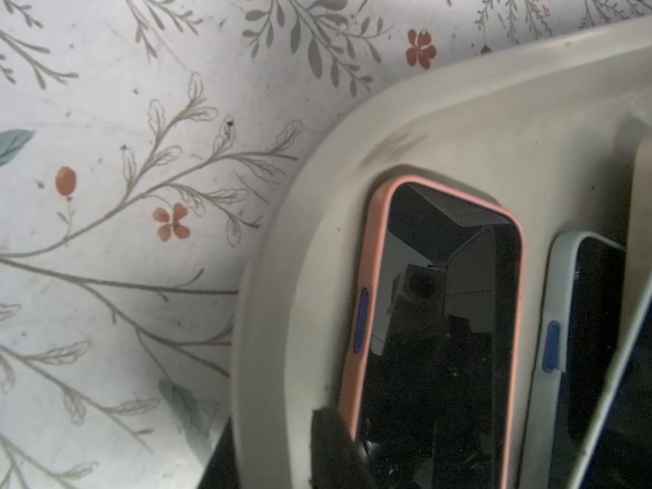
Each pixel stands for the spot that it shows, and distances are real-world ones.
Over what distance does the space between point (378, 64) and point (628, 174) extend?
0.497ft

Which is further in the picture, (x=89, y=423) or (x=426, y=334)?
(x=426, y=334)

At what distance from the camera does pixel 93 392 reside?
10.4 cm

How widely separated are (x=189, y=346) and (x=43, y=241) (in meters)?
0.053

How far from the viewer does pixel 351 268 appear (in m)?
0.131

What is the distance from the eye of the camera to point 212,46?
0.393ft

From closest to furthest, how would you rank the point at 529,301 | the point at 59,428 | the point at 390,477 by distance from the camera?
the point at 59,428 → the point at 390,477 → the point at 529,301

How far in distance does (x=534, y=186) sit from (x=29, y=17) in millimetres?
204

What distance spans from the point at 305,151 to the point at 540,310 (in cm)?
12.1

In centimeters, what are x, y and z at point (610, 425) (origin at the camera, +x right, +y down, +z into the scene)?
(10.9, 6.5, 16.3)

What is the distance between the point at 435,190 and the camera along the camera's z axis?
0.137m

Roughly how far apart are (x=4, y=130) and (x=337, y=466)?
0.120 metres

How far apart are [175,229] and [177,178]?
1.6cm

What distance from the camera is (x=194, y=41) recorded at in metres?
0.117

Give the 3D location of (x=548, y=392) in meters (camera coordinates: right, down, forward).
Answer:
(0.087, 0.054, 0.164)

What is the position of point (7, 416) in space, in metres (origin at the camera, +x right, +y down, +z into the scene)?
(-0.089, 0.045, 0.095)

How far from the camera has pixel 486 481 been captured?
0.472ft

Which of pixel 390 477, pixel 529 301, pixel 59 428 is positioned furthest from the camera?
pixel 529 301

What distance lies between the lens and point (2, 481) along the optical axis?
94 mm

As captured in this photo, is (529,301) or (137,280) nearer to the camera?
(137,280)

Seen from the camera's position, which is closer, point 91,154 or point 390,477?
point 91,154

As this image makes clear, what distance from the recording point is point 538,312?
0.567ft

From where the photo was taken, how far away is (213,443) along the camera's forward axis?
120 mm
